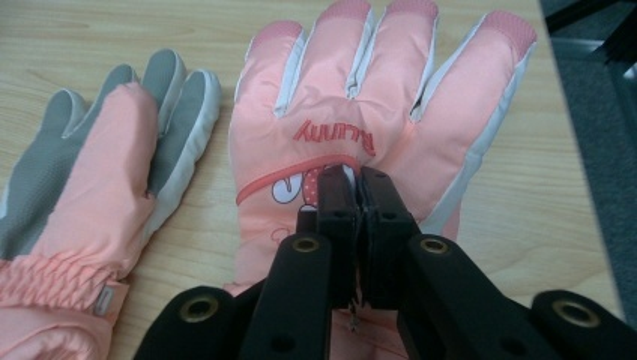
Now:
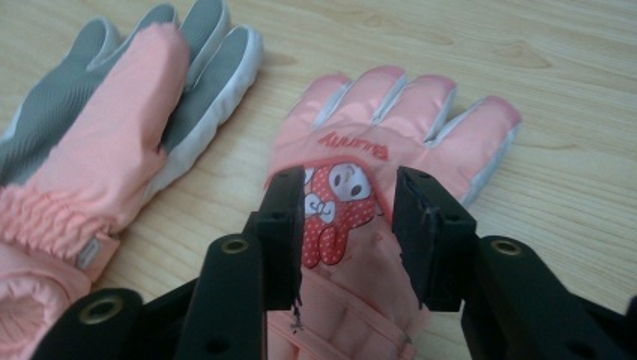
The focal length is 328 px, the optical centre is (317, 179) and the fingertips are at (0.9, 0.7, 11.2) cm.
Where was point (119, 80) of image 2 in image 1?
[99, 140]
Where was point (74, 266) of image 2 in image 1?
[92, 314]
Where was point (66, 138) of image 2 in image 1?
[61, 202]
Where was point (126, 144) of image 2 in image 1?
[119, 195]
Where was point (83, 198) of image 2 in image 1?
[89, 252]
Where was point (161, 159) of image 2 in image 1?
[151, 202]
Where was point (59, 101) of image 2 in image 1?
[44, 172]
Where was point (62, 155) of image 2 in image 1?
[60, 218]
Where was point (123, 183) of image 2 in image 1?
[123, 230]
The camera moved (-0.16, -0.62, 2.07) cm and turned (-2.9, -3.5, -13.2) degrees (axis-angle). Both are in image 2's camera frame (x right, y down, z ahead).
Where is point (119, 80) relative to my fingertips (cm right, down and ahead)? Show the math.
Same point in image 1: (99, 140)
Lens distortion: small
With the camera's turn undone = (99, 140) rotated by (2.9, 3.5, 13.2) degrees = (140, 80)
Disparity in x = 140 − 119 = 21 px
Pixels from centre = 140 − 317 = -177 px
Depth = (focal length × move right − pixels from centre × move ahead) / disparity = (328 × (-0.16) − (-177) × 2.07) / 21 = (-52.48 − (-366.39)) / 21 = 313.91 / 21 = 14.9 cm
Right of the camera ≈ -9.1 cm
Down from the camera ≈ -4.6 cm
Offset = (right, down, depth) − fingertips = (-9.1, -4.6, 14.9) − (0.9, 0.7, 11.2) = (-10.0, -5.3, 3.7) cm
Between the fingers? no
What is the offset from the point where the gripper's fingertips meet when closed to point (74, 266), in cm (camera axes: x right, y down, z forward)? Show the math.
Same point in image 1: (92, 314)
Lens distortion: small
With the camera's turn undone = (92, 314) rotated by (2.9, 3.5, 13.2) degrees = (102, 241)
Disparity in x = 102 − 74 = 28 px
Pixels from centre = 102 − 317 = -215 px
Depth = (focal length × move right − pixels from centre × move ahead) / disparity = (328 × (-0.16) − (-215) × 2.07) / 28 = (-52.48 − (-445.05)) / 28 = 392.57 / 28 = 14.0 cm
Right of the camera ≈ -10.5 cm
Down from the camera ≈ 3.8 cm
Offset = (right, down, depth) − fingertips = (-10.5, 3.8, 14.0) − (0.9, 0.7, 11.2) = (-11.4, 3.1, 2.8) cm
Between the fingers? no
